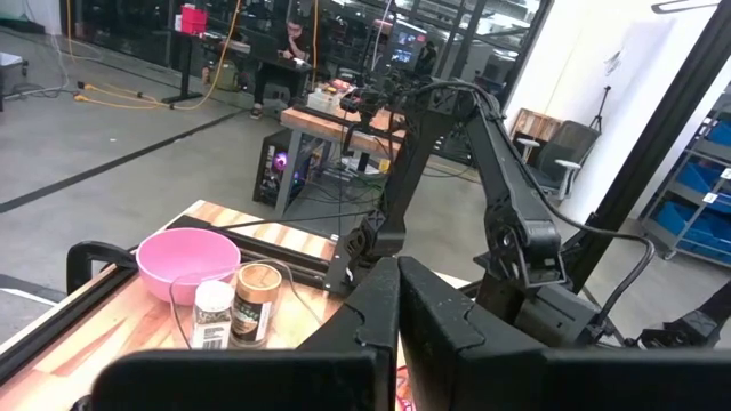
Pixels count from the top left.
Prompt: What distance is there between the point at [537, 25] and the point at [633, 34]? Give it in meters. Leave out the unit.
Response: 0.94

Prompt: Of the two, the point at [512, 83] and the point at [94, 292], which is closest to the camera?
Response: point at [94, 292]

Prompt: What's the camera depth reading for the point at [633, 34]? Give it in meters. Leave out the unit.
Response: 3.72

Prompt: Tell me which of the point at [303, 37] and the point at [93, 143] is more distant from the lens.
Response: point at [303, 37]

